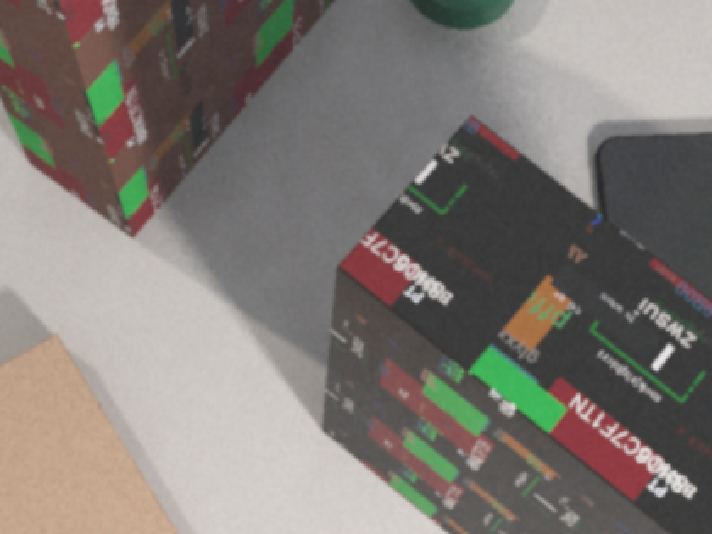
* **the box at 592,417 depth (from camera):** 16.3 inches
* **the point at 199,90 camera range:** 24.3 inches
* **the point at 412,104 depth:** 27.2 inches
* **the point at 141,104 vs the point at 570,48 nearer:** the point at 141,104
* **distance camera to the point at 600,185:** 26.6 inches
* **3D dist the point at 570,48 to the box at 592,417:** 12.7 inches
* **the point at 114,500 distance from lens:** 24.0 inches
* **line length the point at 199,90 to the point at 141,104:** 2.0 inches
